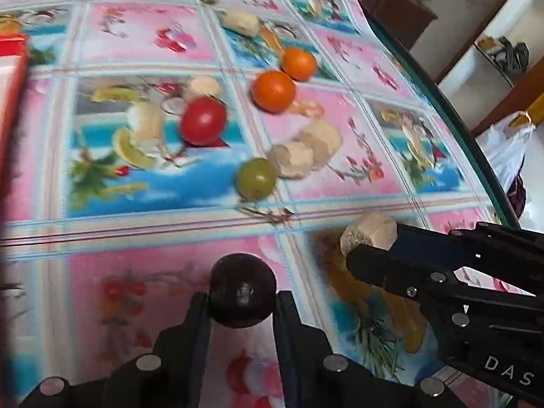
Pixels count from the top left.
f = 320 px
Query: Scanning this photo from top to bottom, which of the red tomato at x=202, y=122 or the dark round fruit at x=243, y=283 do you reach last?
Result: the dark round fruit
Query: Sweeping upward from the bottom border of the picture, would the green fruit at x=258, y=175 be reached after the dark round fruit at x=243, y=283?
Result: yes
